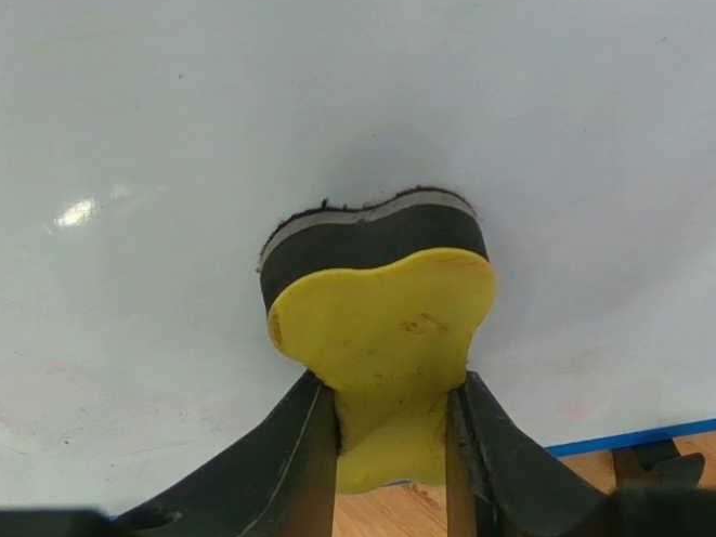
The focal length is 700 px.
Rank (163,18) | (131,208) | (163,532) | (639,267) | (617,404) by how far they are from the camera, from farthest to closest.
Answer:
(617,404) > (639,267) > (131,208) > (163,18) > (163,532)

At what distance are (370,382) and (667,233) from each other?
0.07 metres

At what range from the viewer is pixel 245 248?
0.13 meters

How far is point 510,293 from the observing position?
0.15 metres

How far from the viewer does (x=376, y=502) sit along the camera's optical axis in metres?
0.22

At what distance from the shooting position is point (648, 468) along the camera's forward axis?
20.2cm

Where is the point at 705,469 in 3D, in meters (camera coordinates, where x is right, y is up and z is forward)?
(0.119, -0.069, 0.229)

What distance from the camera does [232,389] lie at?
0.505 feet

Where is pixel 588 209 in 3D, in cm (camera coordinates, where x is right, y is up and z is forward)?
(4.7, 1.2, 14.1)

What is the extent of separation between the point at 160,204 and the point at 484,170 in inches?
2.31

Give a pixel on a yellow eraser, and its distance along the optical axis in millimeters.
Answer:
[386, 314], 119 millimeters

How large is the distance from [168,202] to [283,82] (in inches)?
1.20

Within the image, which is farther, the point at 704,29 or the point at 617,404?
the point at 617,404

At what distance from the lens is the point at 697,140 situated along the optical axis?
0.14 m

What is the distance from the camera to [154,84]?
0.11m

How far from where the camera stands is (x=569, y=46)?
11.6 centimetres

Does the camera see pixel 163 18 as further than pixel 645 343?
No

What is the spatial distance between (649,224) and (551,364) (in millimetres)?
44
